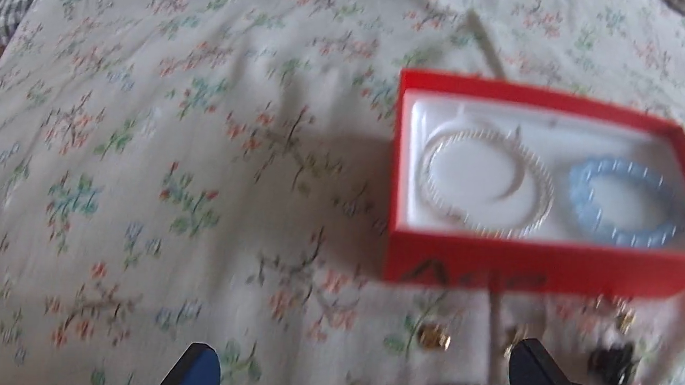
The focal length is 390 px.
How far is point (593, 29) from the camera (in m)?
0.332
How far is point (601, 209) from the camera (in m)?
0.173
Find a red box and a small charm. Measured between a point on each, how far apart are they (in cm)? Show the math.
Red box: pixel (429, 258), depth ≈ 16.0 cm
Small charm: pixel (432, 335), depth ≈ 18.1 cm
Gap in the image plane ≈ 3.9 cm
Depth gap = 18.1 − 16.0 = 2.1 cm
Total distance = √(gap in the image plane² + depth gap²) = √(3.9² + 2.1²) = 4.4 cm
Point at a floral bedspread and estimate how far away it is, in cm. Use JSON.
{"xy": [165, 169], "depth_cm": 21.0}
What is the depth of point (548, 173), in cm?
18.3
